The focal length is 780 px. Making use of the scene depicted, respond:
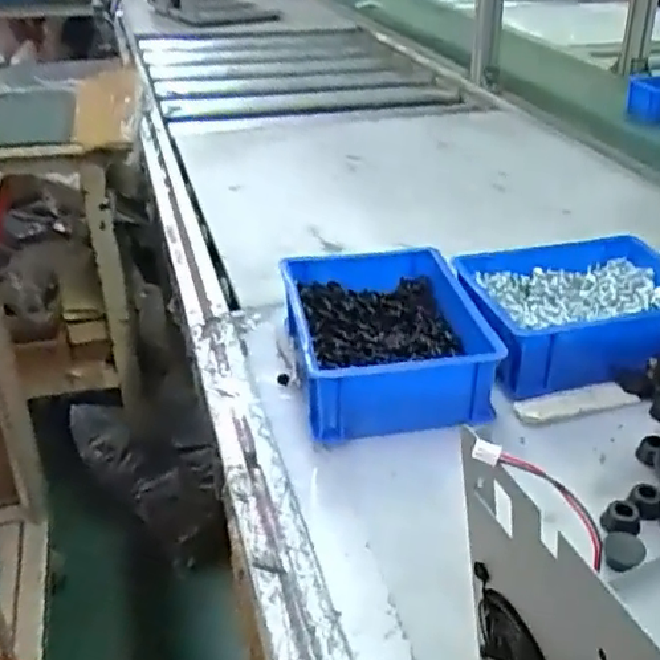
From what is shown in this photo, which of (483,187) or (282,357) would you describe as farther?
(483,187)

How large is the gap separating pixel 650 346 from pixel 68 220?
4.262ft

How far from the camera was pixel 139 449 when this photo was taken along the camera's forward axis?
5.029ft

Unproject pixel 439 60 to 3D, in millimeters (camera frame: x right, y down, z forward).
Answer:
(246, -606, 1744)

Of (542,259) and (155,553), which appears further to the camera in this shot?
(155,553)

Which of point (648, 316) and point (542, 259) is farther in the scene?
point (542, 259)

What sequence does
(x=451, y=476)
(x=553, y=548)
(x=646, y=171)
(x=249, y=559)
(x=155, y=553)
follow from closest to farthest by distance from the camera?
(x=553, y=548)
(x=249, y=559)
(x=451, y=476)
(x=646, y=171)
(x=155, y=553)

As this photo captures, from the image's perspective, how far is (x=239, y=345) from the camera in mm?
693

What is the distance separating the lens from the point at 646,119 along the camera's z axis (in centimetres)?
138.4

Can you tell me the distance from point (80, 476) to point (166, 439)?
0.199 meters

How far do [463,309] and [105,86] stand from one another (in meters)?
1.044

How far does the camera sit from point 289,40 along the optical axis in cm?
209.1

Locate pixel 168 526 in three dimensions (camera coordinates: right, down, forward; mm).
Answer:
(-302, 371, 1486)

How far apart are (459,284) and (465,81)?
1.054m

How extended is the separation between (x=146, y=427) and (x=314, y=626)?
1178 mm

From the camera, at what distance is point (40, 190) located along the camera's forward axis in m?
1.721

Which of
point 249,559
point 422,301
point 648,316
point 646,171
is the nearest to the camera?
point 249,559

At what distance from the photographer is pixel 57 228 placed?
5.333 feet

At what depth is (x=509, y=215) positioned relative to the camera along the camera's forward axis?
39.80 inches

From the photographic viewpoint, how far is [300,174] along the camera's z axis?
3.599 ft

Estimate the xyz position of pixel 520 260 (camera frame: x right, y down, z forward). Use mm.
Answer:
(180, -66, 727)

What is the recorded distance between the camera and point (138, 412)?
61.95 inches

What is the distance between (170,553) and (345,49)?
4.179ft
